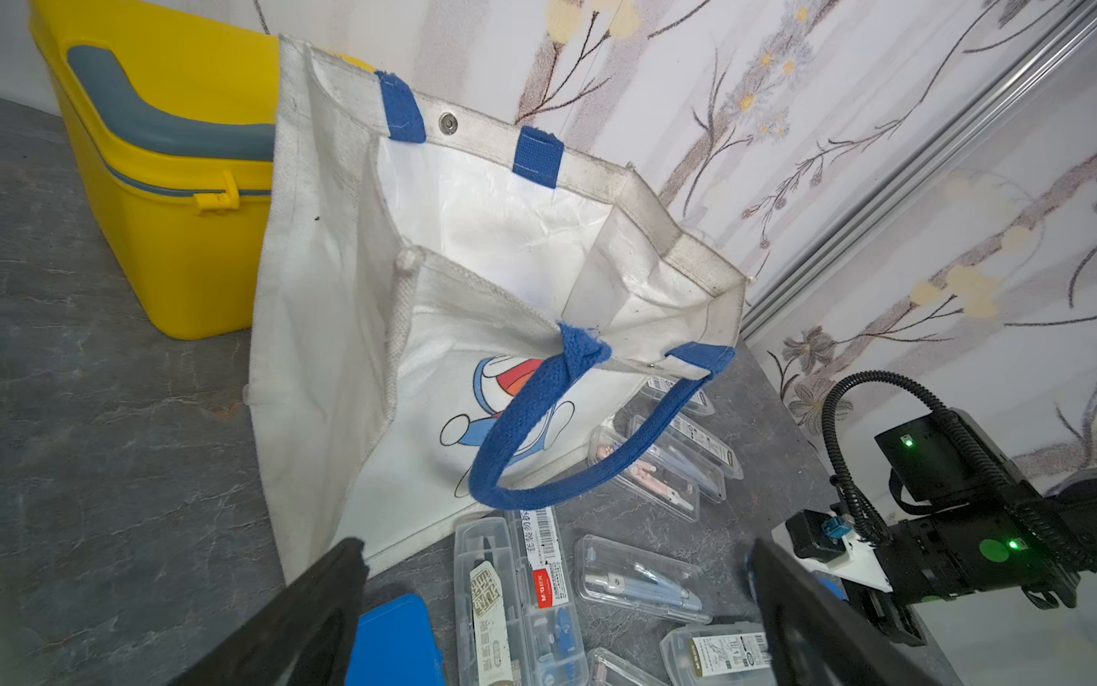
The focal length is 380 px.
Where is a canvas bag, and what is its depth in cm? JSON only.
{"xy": [463, 298], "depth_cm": 12.0}
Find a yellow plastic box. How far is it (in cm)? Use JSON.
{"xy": [165, 82], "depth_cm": 20.9}
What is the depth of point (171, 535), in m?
0.212
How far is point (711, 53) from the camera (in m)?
0.474
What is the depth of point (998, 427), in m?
0.540
